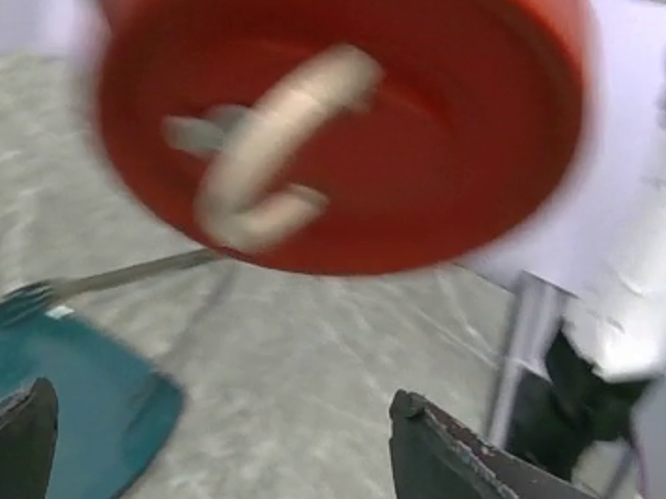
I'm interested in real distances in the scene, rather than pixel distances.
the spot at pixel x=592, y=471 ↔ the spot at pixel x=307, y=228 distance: 23.2 inches.
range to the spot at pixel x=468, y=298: 33.8 inches.
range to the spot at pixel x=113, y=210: 29.5 inches.
